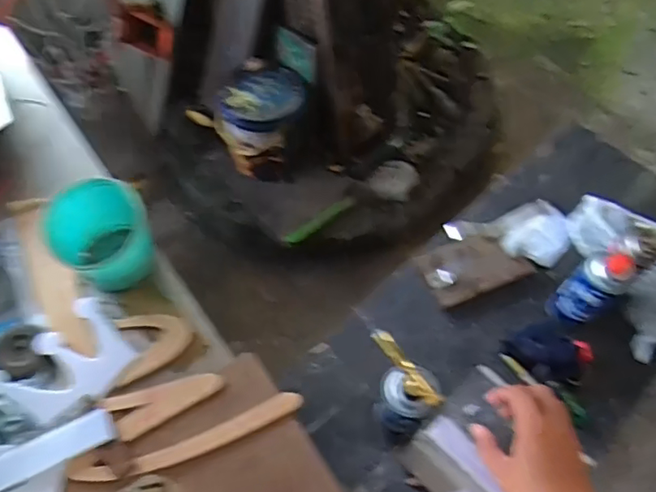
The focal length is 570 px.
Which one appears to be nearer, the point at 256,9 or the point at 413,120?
the point at 256,9

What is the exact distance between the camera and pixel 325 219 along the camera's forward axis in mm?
1550

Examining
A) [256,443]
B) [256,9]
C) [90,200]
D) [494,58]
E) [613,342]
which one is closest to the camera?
[256,443]

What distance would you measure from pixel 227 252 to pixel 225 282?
0.340 ft

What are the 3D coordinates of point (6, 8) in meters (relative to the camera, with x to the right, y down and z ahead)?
(-0.819, -0.606, 1.460)

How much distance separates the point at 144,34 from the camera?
158.2 centimetres

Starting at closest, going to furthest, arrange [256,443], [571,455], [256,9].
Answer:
1. [571,455]
2. [256,443]
3. [256,9]

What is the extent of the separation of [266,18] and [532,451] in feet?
4.00

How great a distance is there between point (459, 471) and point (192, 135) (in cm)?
136.5

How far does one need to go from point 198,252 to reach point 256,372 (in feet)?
3.10

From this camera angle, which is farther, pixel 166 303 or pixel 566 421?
pixel 166 303

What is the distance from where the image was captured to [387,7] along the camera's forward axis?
4.857 ft

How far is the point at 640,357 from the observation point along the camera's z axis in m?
0.92

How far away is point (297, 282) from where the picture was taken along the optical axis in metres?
1.56

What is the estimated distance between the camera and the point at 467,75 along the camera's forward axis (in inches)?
69.34

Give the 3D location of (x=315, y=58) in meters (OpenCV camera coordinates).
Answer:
(-0.032, -0.469, 1.434)

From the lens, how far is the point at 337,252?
1574mm

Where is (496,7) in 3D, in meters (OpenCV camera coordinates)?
(0.651, -0.921, 2.212)

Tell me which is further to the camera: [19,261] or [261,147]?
[261,147]

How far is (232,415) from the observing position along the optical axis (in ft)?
2.29

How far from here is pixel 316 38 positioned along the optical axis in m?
1.40

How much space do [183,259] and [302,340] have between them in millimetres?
401

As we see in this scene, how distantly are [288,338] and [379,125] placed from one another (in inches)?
24.67
